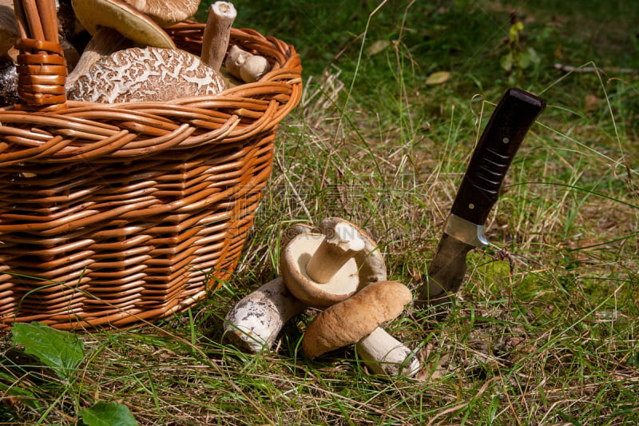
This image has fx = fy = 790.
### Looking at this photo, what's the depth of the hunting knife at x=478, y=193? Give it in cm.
58.2 cm

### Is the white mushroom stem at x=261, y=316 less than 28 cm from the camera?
Nope

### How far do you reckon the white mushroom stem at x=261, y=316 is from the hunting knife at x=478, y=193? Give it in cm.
18.4 cm

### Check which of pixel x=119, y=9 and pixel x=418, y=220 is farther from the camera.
Pixel x=418, y=220

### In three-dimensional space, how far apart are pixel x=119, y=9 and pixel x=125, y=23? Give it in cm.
1.6 cm

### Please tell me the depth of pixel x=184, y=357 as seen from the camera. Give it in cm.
56.9 cm

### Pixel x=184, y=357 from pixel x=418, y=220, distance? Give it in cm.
27.0 cm

